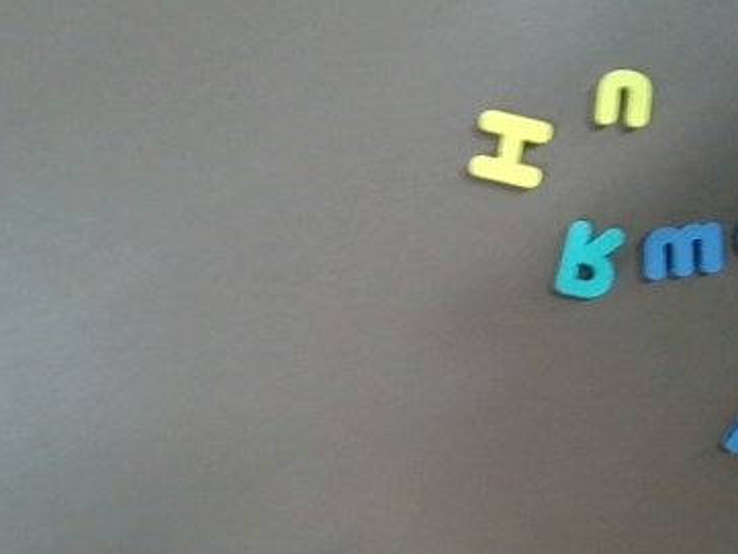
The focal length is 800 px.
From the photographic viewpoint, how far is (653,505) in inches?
15.18

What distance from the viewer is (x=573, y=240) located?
1.200 ft

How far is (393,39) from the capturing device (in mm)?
363

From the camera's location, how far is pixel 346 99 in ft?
1.199

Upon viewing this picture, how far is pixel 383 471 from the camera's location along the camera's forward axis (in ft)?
1.256

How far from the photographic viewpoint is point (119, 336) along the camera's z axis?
1.234 ft

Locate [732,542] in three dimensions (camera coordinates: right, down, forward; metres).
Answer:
(0.190, 0.138, 0.388)

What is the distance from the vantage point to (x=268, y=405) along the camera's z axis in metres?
0.380

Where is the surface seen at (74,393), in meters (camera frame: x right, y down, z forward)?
(-0.138, 0.055, 0.379)

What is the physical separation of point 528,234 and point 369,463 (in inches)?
5.29

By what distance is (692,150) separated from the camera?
0.368m

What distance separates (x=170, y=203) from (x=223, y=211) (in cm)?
2.4

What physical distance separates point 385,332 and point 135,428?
12.7 cm

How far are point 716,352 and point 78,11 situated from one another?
33.2cm

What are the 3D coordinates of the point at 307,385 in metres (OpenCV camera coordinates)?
(-0.029, 0.052, 0.378)

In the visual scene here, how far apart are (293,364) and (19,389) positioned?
128 millimetres

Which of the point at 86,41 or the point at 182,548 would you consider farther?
the point at 182,548

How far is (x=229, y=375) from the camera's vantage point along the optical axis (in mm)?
378

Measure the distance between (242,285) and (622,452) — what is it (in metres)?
0.203
